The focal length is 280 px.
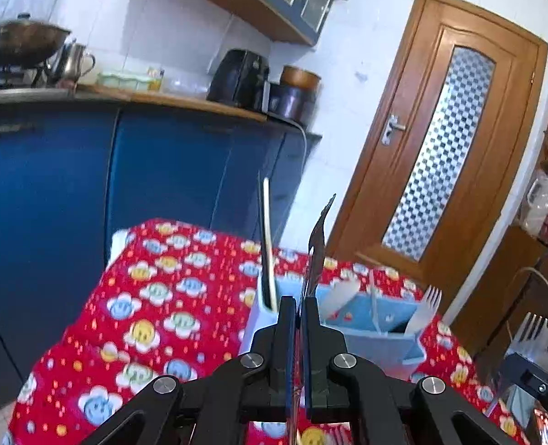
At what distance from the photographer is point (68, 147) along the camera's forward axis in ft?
1.51

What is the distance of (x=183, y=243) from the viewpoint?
0.46 m

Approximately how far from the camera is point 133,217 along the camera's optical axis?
0.72 meters

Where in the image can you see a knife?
(317, 243)

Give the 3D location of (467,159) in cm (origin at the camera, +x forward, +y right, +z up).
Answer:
(122.4, 102.3, 34.9)

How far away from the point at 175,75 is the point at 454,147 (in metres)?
1.46

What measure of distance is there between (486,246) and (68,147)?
71.22 inches

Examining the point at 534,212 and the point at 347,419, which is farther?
the point at 534,212

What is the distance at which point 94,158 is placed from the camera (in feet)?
1.75

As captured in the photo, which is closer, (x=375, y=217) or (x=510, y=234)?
(x=510, y=234)

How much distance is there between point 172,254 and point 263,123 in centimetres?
78.1

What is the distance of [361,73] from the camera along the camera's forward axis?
139.7 centimetres

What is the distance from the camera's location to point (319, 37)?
145.0 cm

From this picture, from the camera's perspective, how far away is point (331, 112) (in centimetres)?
153.0

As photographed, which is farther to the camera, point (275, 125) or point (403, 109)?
point (403, 109)

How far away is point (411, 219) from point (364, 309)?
135.1 cm

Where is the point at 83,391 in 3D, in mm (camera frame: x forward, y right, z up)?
(172, -173, -144)

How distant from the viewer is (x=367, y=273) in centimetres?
55.2
